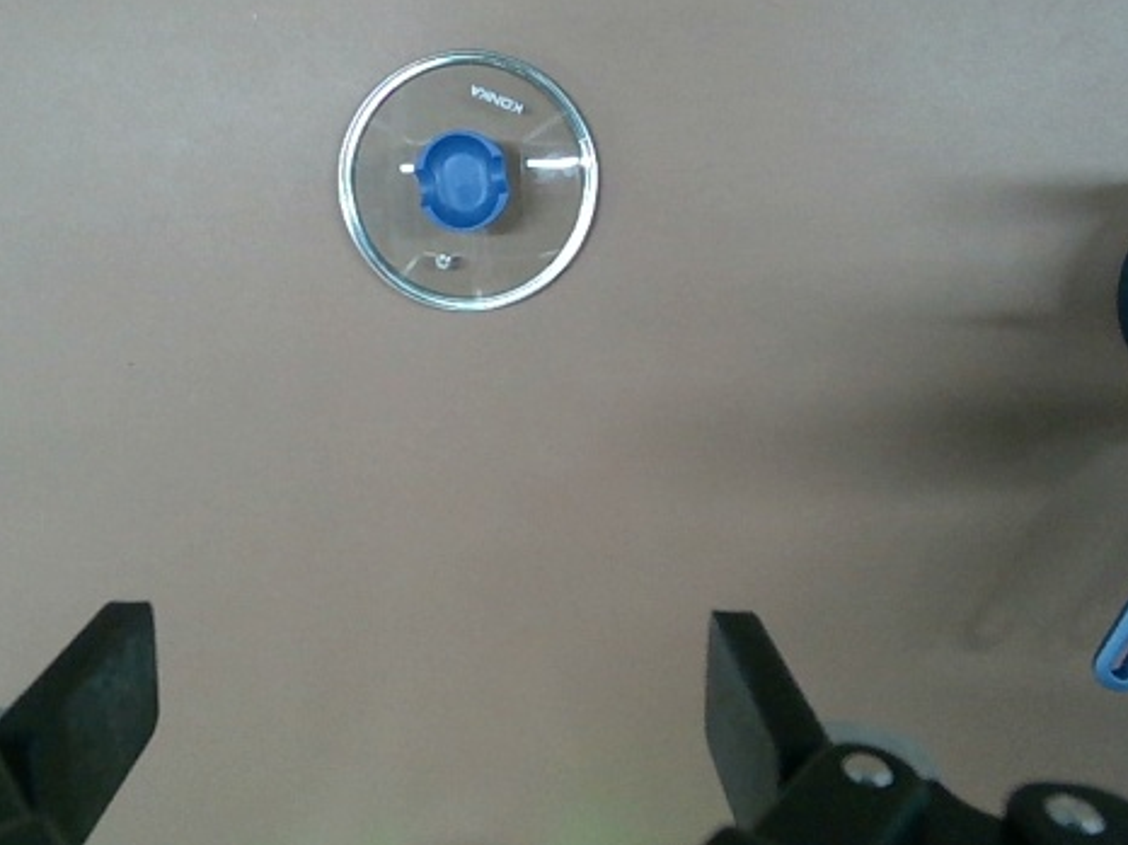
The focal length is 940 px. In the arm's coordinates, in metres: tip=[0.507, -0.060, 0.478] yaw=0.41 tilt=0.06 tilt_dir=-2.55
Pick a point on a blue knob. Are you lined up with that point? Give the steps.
Blue knob: pixel (465, 185)
Where the gripper would land: (519, 330)
Offset right in the picture ≈ -0.029 m
Offset up in the picture ≈ 0.098 m
Picture right, in the arm's axes = (cos(yaw), sin(yaw)) = (cos(0.41), sin(0.41)) = (0.917, 0.399)
Picture up, in the arm's axes = (-sin(yaw), cos(yaw)) = (-0.399, 0.917)
Move = offset right × picture right + offset up × picture up = -0.029 × (0.917, 0.399) + 0.098 × (-0.399, 0.917) = (-0.066, 0.078) m
Target = tip + move = (0.507, -0.060) + (-0.066, 0.078) = (0.441, 0.018) m
Length of the move = √((-0.066)² + 0.078²) = 0.102 m
Lined up (within 0.02 m)? 0.102 ≥ 0.02, so no
